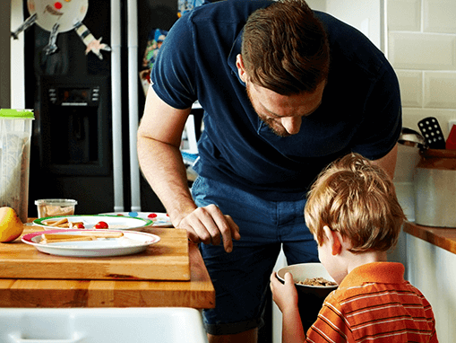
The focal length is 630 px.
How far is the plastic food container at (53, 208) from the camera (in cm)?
160.3
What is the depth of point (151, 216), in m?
1.569
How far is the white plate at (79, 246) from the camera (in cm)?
102.2
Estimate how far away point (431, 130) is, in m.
1.958
